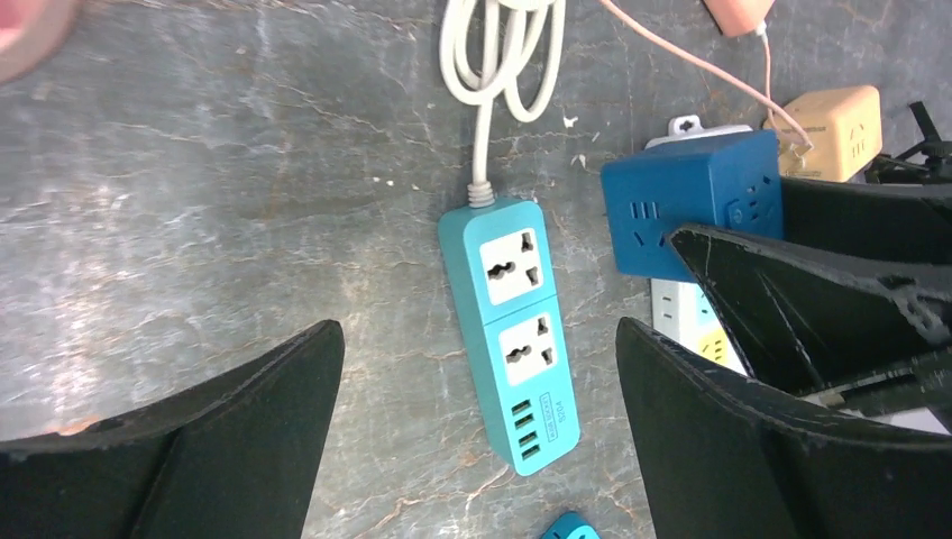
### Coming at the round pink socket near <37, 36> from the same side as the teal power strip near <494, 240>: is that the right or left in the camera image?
right

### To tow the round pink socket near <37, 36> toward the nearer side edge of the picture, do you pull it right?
no

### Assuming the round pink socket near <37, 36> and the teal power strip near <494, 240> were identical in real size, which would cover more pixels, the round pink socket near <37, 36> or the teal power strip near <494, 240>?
the round pink socket

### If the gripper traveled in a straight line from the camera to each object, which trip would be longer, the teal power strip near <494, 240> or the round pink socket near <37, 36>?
the teal power strip

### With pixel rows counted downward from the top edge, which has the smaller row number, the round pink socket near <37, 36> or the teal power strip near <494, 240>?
the round pink socket

